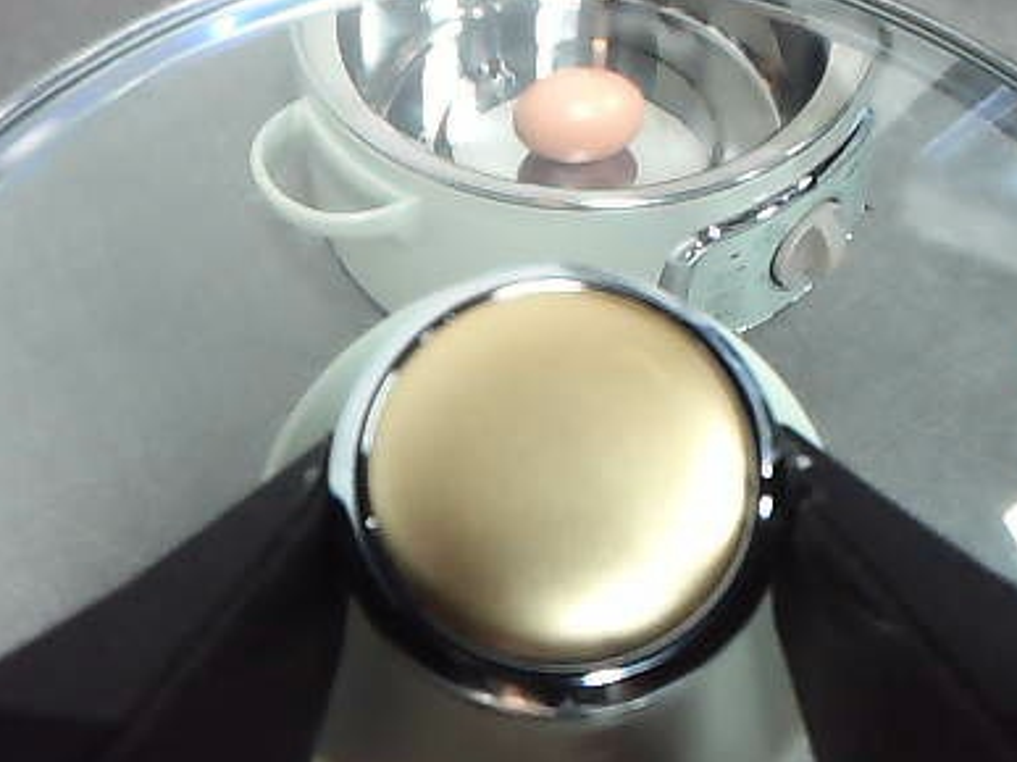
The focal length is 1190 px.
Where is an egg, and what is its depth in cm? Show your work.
Position in the image: (576, 114)
Opposite edges: (513, 115), (642, 115)
Span in the image = 642 − 513 = 129 px
True span ≈ 5.6 cm
Distance = focal length × true span ÷ span in the image = 1190 × 5.6 ÷ 129 = 51.7 cm
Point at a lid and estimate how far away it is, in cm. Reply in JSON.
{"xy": [61, 356], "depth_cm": 52.6}
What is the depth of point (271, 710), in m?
0.100
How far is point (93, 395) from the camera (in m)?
0.514
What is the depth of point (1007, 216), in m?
0.575
